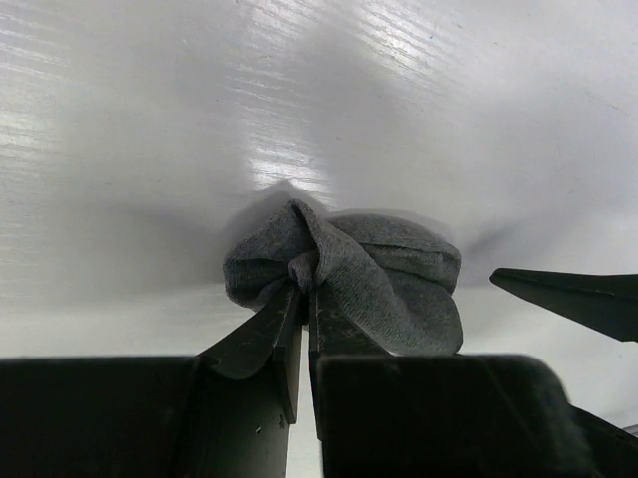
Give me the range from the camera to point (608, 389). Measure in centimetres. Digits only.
40.0

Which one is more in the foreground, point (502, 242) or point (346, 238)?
point (346, 238)

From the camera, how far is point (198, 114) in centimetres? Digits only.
11.5

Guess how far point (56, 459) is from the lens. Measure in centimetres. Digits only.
2.9

